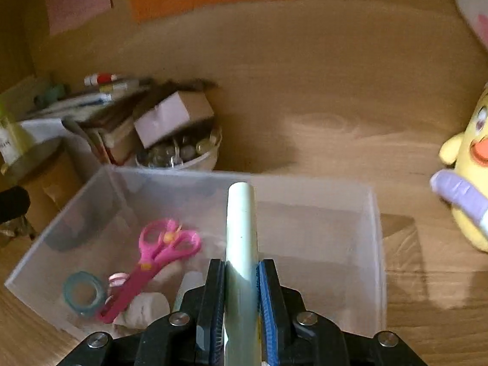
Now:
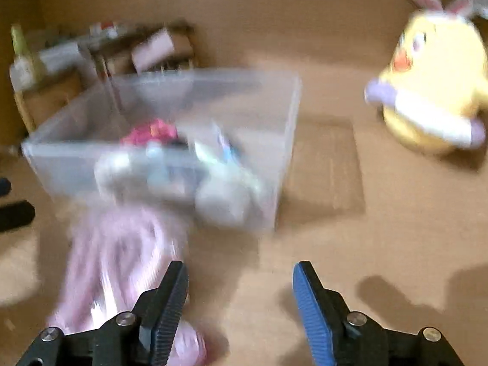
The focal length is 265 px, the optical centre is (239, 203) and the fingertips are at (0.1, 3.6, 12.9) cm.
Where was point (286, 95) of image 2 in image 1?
[359, 211]
